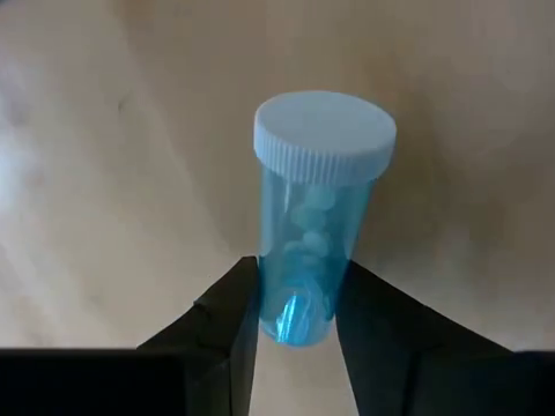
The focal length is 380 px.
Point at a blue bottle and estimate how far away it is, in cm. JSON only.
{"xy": [324, 142], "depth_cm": 6.9}
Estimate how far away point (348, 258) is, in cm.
9.0
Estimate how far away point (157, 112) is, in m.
0.103
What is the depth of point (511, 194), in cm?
9.0
